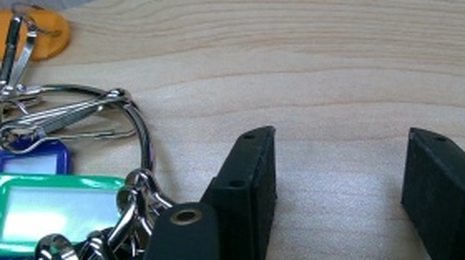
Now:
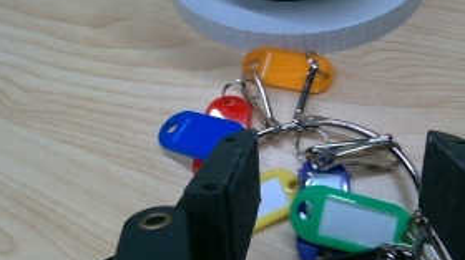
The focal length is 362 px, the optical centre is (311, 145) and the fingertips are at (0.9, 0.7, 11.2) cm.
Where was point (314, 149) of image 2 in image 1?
[6, 127]
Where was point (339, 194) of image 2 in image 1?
[34, 180]
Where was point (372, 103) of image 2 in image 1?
[121, 58]
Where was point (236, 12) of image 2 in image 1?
out of view
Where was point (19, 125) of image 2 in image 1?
out of view
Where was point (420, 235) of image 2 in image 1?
[136, 211]
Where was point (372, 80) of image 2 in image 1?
[125, 30]
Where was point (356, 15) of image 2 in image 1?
out of view
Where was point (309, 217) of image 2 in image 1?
out of view
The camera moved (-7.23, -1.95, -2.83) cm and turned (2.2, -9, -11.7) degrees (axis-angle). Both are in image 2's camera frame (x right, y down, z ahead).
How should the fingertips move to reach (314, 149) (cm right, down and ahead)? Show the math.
Match in image 1: (6, 127)
Lens distortion: small
With the camera's turn undone = (6, 127) rotated by (-2.2, 9, 11.7) degrees = (100, 93)
Shift in x = 100 - 314 = -214 px
Pixels from centre = 100 - 311 = -211 px
Depth = (focal length * move right - pixels from centre * move ahead) / shift = (362 * (-7.23) - (-211) * (-2.83)) / (-214) = (-2617.26 - 597.13) / (-214) = -3214.39 / (-214) = 15.0 cm
Right of the camera = (x - centre x) * depth / focal length = (314 - 311) * 15.0 / 362 = 0.1 cm
Down from the camera = (y - centre y) * depth / focal length = (149 - 145) * 15.0 / 362 = 0.2 cm
Offset = (right, down, depth) - fingertips = (0.1, 0.2, 15.0) - (0.9, 0.7, 11.2) = (-0.8, -0.5, 3.8) cm
Between the fingers? no
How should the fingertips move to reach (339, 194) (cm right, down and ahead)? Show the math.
Match in image 1: (34, 180)
Lens distortion: small
With the camera's turn undone = (34, 180) rotated by (-2.2, 9, 11.7) degrees = (112, 144)
Shift in x = 112 - 339 = -227 px
Pixels from centre = 112 - 311 = -199 px
Depth = (focal length * move right - pixels from centre * move ahead) / shift = (362 * (-7.23) - (-199) * (-2.83)) / (-227) = (-2617.26 - 563.17) / (-227) = -3180.43 / (-227) = 14.0 cm
Right of the camera = (x - centre x) * depth / focal length = (339 - 311) * 14.0 / 362 = 1.1 cm
Down from the camera = (y - centre y) * depth / focal length = (194 - 145) * 14.0 / 362 = 1.9 cm
Offset = (right, down, depth) - fingertips = (1.1, 1.9, 14.0) - (0.9, 0.7, 11.2) = (0.2, 1.2, 2.8) cm
Between the fingers? no
